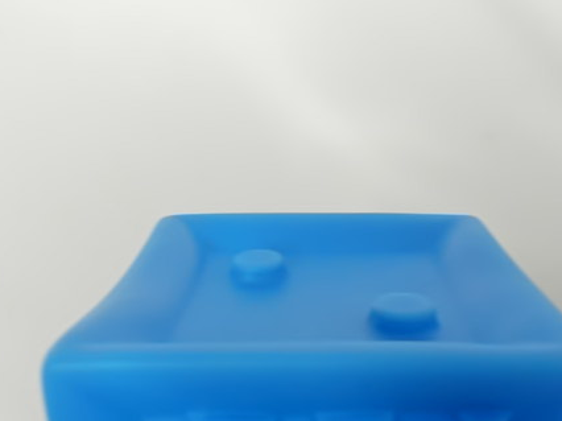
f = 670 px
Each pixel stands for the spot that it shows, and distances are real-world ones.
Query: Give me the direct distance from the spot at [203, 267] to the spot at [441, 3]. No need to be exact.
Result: 156 millimetres.
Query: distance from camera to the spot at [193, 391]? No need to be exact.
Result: 67 millimetres.
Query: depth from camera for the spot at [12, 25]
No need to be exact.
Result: 228 millimetres.
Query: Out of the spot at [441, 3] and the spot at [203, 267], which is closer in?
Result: The spot at [203, 267].
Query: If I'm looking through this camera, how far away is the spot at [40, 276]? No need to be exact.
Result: 250 millimetres.
